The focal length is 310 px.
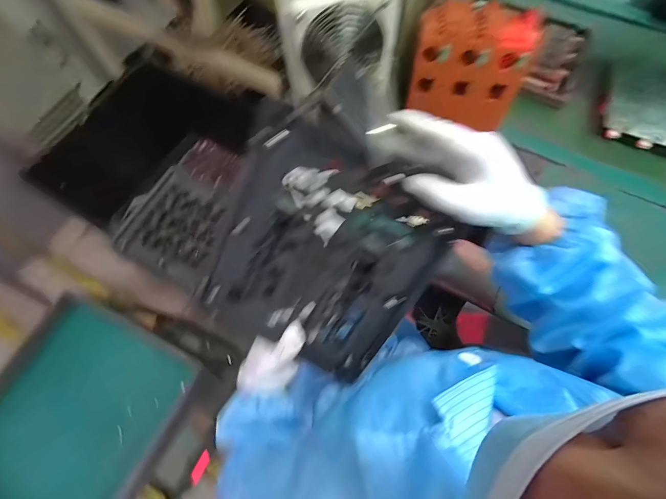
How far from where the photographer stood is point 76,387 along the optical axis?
649mm

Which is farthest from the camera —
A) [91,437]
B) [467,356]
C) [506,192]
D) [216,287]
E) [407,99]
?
[91,437]

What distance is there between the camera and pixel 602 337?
11.88 inches

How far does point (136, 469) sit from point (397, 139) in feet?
2.648

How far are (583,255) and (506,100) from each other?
30.0cm

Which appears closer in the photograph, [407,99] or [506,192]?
[506,192]

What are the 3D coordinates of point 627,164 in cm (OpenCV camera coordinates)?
(53.5, -15.5, 55.9)

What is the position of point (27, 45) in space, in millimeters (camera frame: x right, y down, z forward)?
(-1290, -864, 1303)

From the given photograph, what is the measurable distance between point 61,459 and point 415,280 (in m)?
0.724

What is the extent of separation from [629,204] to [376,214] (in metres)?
0.517

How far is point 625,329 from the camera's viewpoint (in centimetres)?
28.9

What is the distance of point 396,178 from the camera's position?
0.959ft

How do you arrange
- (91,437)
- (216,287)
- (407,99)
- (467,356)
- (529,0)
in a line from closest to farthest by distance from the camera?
(467,356) → (216,287) → (407,99) → (91,437) → (529,0)

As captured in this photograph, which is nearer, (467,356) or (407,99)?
(467,356)

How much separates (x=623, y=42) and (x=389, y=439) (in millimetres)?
961

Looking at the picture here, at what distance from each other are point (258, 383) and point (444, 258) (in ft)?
0.889

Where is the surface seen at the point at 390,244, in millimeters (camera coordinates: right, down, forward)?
(62, -6, 335)

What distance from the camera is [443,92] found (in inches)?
18.21

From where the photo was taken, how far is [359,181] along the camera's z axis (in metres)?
0.310

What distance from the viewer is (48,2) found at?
1.046 meters

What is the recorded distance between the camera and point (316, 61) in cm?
41.9

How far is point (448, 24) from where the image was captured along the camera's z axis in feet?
1.368
